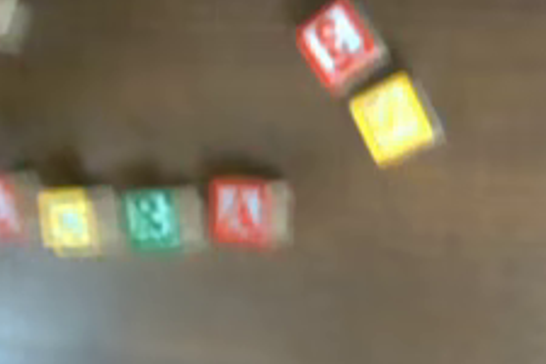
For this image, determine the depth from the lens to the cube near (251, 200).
15.3 inches.
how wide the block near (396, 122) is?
1.3 inches.
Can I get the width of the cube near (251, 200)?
1.6 inches.
